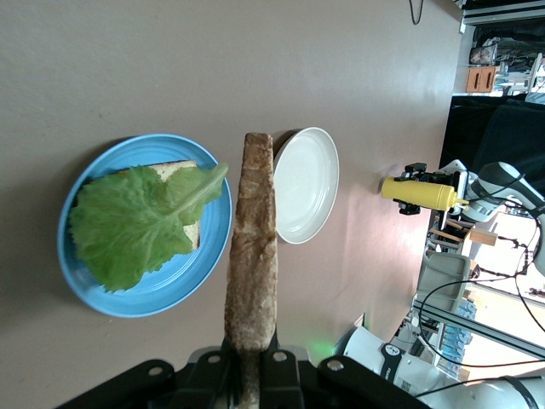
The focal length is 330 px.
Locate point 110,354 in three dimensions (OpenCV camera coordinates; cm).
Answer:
(-18.4, 16.3, 36.6)

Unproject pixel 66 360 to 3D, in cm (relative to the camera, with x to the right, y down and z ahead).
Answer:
(-21.0, 15.4, 33.0)

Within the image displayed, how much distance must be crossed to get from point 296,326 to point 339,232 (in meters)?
0.228

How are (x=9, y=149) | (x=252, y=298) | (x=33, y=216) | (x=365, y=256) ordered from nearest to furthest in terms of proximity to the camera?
1. (x=252, y=298)
2. (x=9, y=149)
3. (x=33, y=216)
4. (x=365, y=256)

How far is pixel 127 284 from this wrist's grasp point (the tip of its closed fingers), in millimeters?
197

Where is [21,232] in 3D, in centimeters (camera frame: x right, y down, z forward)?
(-21.6, 2.1, 27.9)

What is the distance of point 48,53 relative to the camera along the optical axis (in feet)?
0.879

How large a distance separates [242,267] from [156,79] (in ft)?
0.940

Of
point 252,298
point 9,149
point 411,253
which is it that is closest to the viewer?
point 252,298

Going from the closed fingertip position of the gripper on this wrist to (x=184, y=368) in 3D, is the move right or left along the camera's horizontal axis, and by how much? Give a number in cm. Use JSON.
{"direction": "left", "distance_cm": 2.3}

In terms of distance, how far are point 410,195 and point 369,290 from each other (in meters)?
0.329

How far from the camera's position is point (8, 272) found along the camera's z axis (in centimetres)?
27.7

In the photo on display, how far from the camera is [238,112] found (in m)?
0.441

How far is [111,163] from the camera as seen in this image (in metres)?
0.315

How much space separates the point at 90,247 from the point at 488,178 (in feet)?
3.136

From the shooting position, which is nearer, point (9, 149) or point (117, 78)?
point (9, 149)

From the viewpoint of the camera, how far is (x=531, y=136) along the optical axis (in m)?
1.350

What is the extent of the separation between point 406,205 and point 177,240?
75.2 centimetres

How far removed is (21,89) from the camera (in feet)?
0.852

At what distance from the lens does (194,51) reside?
0.372 m

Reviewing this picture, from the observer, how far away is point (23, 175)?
272 millimetres

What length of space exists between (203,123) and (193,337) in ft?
0.964

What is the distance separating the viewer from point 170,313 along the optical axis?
1.388 ft

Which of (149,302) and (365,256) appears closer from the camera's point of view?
(149,302)

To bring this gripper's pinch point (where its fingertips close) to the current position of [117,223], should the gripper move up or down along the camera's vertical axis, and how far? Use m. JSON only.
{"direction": "up", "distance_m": 0.048}

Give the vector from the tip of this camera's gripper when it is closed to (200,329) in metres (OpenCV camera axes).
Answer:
(-0.096, 0.111, 0.305)
